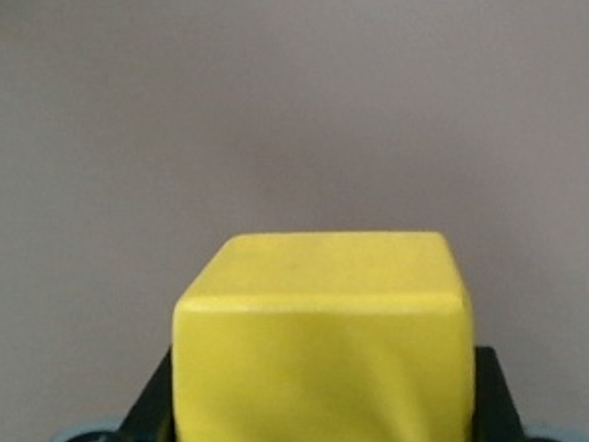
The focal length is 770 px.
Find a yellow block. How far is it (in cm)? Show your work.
Pixel: (320, 343)
Endpoints: (175, 407), (471, 404)
Span in the image = √((471 − 175)² + (407 − 404)²) = 296 px
Physical span ≈ 5.1 cm
Depth = focal length × physical span / span in the image = 770 × 5.1 / 296 = 13.3 cm
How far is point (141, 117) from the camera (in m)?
0.463
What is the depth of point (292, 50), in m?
0.453
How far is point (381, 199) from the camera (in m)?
0.462
